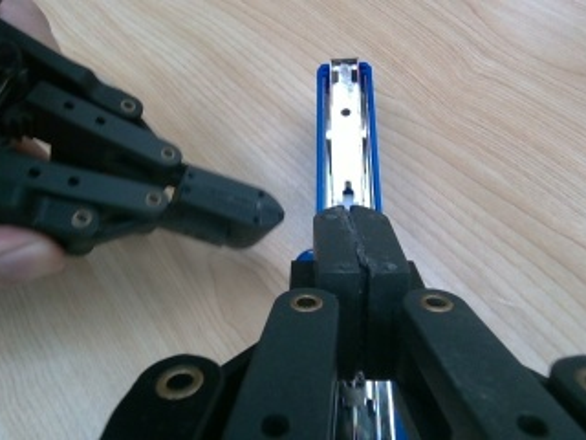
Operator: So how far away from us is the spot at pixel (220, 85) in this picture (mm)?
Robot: 240 mm
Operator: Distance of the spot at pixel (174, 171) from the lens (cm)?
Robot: 14.5 cm
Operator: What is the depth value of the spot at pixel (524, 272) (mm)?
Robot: 165 mm
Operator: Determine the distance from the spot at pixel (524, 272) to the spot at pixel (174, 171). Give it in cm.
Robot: 14.9 cm
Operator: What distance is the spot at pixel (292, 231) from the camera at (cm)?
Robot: 18.8 cm
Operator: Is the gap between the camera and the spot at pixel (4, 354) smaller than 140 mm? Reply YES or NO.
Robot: NO
